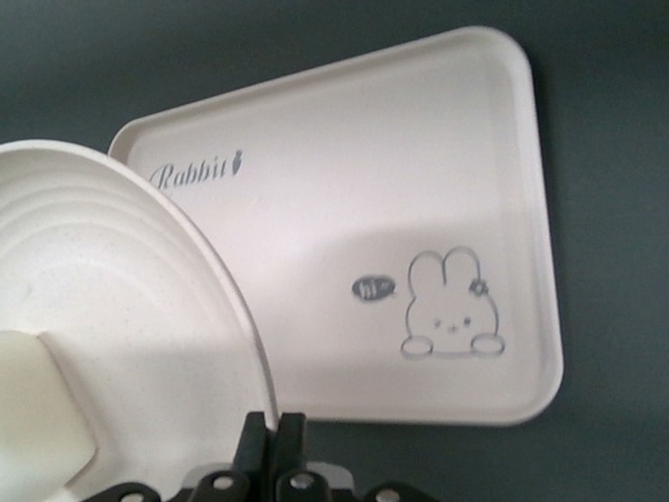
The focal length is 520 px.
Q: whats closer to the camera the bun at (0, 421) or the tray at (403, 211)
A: Looks like the bun.
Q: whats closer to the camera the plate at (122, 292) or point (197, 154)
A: Looks like the plate at (122, 292).
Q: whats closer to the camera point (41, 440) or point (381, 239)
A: Looks like point (41, 440).
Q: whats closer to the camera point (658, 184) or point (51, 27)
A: Looks like point (658, 184).
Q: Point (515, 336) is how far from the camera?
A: It's about 29.1 centimetres away.
